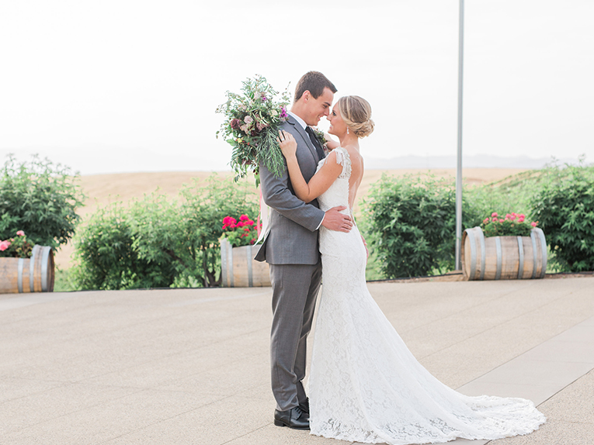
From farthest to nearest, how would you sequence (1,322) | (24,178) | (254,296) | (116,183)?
1. (116,183)
2. (24,178)
3. (254,296)
4. (1,322)

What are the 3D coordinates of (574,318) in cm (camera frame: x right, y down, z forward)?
(273, 94, 694)

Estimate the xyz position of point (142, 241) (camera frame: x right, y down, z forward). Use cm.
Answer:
(-240, 30, 1120)

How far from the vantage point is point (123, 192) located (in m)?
43.8

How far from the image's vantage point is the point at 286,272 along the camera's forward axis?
12.5 ft

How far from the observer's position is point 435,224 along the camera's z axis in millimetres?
11481

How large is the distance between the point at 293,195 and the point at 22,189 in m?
8.16

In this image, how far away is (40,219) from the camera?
10.5 metres

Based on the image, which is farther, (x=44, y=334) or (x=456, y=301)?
(x=456, y=301)

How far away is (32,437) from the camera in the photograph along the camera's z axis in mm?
3753

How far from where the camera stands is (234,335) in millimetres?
6586

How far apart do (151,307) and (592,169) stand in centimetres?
717

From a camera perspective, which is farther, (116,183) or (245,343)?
(116,183)

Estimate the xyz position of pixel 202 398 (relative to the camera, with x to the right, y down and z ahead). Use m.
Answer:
(-0.58, 1.09, 4.43)

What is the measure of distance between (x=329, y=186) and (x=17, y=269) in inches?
285

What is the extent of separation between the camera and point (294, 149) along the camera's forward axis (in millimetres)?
3725

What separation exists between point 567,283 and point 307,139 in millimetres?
6705

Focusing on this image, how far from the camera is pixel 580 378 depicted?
15.1ft

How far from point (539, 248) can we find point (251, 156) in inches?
275

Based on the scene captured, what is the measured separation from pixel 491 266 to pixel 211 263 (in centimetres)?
439

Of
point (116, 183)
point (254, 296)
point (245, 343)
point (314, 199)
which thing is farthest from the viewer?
point (116, 183)

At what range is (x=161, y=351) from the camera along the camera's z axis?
5.98 m

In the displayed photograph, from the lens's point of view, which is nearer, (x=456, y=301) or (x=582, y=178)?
(x=456, y=301)
